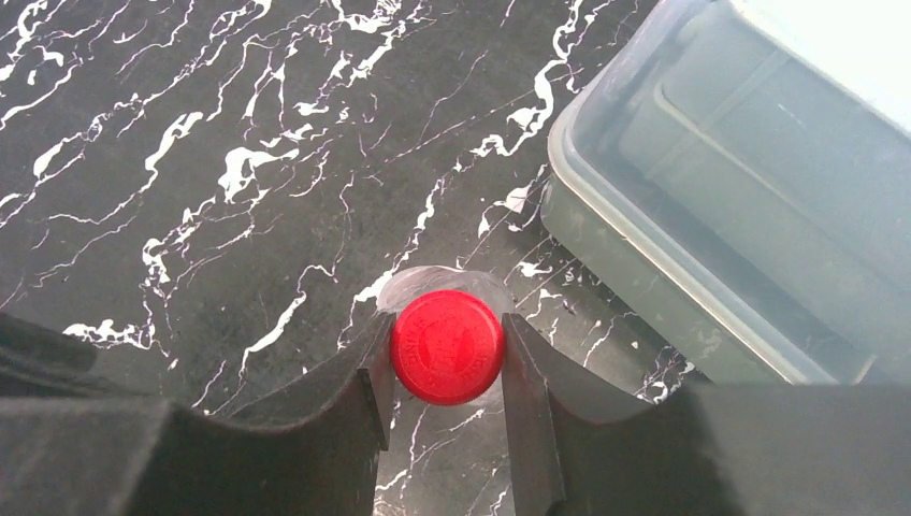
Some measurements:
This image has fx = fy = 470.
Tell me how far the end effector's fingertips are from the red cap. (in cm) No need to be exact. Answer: 2 cm.
